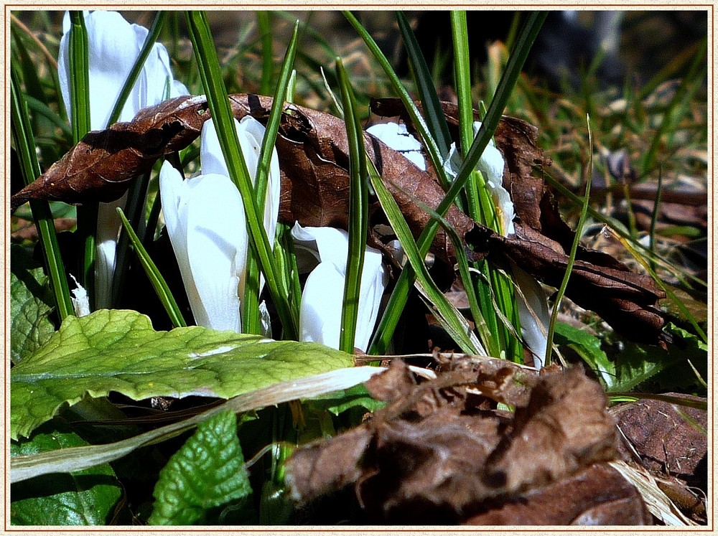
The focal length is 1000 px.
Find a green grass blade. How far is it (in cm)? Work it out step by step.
Pixel: (479, 194)
Edge pixels: (454, 11), (511, 355)
Apparent size = sqrt((511 - 454)^2 + (355 - 11)^2) = 349 px
True size: about 8.8 cm
Depth = focal length * true size / apparent size = 1000 * 8.8 / 349 = 25.2 cm
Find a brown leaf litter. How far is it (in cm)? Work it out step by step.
Pixel: (408, 185)
Edge pixels: (91, 135), (659, 290)
Apparent size = sqrt((659 - 91)^2 + (290 - 135)^2) = 589 px
True size: about 14.7 cm
Depth = focal length * true size / apparent size = 1000 * 14.7 / 589 = 25.0 cm
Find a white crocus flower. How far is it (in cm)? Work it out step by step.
Pixel: (103, 99)
Edge pixels: (107, 306), (118, 13)
Apparent size = sqrt((118 - 107)^2 + (306 - 13)^2) = 293 px
True size: about 7.5 cm
Depth = focal length * true size / apparent size = 1000 * 7.5 / 293 = 25.6 cm
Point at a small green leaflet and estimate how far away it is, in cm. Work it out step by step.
Pixel: (151, 364)
Edge pixels: (10, 375), (349, 355)
Apparent size = sqrt((349 - 10)^2 + (375 - 355)^2) = 340 px
True size: about 7.4 cm
Depth = focal length * true size / apparent size = 1000 * 7.4 / 340 = 21.8 cm
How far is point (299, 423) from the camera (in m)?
0.22
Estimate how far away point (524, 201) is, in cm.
27.2
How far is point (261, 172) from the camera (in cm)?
23.1
